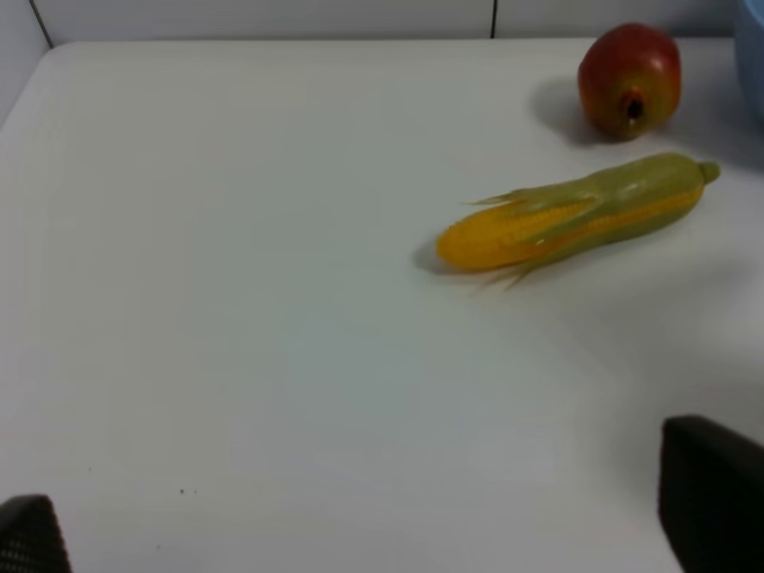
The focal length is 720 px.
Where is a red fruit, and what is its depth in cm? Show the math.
Location: (629, 71)
Edge pixels: (629, 24), (629, 139)
Size in the image = 139 − 24 = 115 px
Physical size ≈ 7.4 cm
Depth = focal length × physical size / size in the image = 720 × 7.4 / 115 = 46.3 cm
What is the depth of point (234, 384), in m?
0.389
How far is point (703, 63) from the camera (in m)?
0.576
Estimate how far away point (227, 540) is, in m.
0.334
